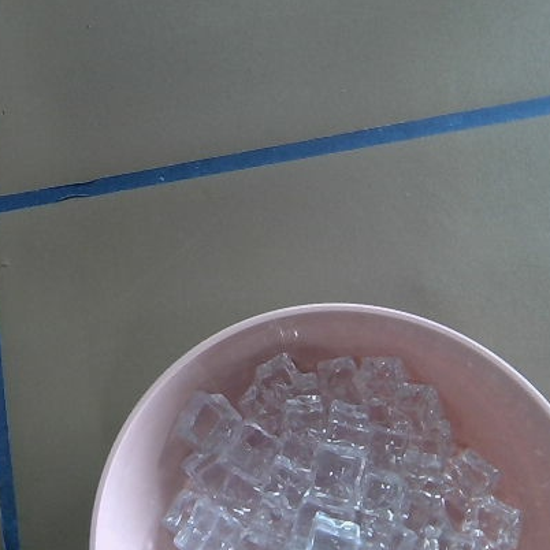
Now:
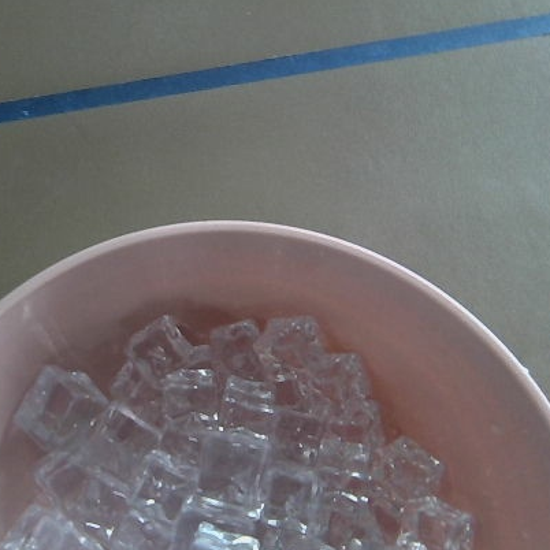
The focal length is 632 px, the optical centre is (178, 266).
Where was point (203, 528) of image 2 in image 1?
[319, 516]
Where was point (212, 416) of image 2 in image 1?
[321, 430]
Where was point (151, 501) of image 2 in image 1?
[277, 493]
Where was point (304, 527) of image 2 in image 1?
[391, 515]
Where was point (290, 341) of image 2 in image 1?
[381, 376]
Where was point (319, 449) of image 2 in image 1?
[403, 457]
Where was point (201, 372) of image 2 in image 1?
[312, 398]
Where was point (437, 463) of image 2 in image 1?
[495, 471]
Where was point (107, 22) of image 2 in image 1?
[226, 101]
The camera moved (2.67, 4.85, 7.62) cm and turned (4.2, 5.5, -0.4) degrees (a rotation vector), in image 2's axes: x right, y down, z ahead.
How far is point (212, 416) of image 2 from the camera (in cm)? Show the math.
Same point in image 1: (321, 430)
Lens distortion: small
With the camera's turn undone = (321, 430) rotated by (-4.2, -5.5, 0.4) degrees = (259, 478)
Parallax in y = 478 - 416 = 62 px
Pixels from centre = 478 - 266 = 212 px
Depth = (focal length · move down - pixels from centre · move ahead) / parallax = (632 · 4.85 - 212 · 7.62) / 62 = (3065.2 - 1615.44) / 62 = 1449.76 / 62 = 23.4 cm
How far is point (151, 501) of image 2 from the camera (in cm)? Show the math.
Same point in image 1: (277, 493)
Lens distortion: small
With the camera's turn undone = (277, 493) rotated by (-4.2, -5.5, 0.4) degrees = (216, 545)
Parallax in x = 216 - 151 = 65 px
Pixels from centre = 216 - 178 = 38 px
Depth = (focal length · move right - pixels from centre · move ahead) / parallax = (632 · 2.67 - 38 · 7.62) / 65 = (1687.44 - 289.56) / 65 = 1397.88 / 65 = 21.5 cm
